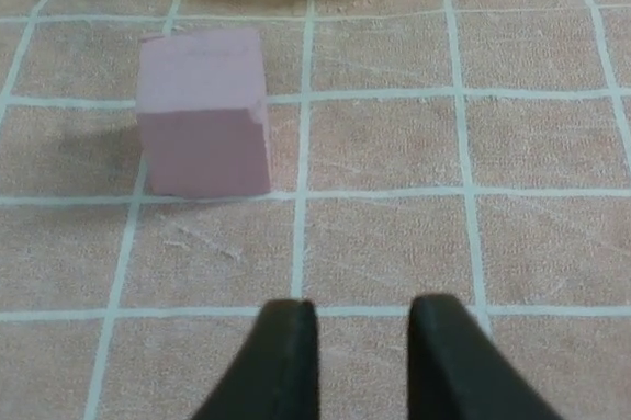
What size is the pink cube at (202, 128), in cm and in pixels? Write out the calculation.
Physical size ≈ 4.8 cm
Opposite edges: (196, 31), (208, 198)
Size in pixels = √((208 - 196)² + (198 - 31)²) = 167 px
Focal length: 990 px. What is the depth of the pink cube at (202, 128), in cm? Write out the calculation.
Distance = focal length × physical size / size in pixels = 990 × 4.8 / 167 = 28.5 cm
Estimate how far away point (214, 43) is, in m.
0.283
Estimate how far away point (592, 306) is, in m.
0.253
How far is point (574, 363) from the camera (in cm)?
24.2
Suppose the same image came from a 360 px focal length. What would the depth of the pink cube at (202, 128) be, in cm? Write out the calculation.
Distance = focal length × physical size / size in pixels = 360 × 4.8 / 167 = 10.3 cm
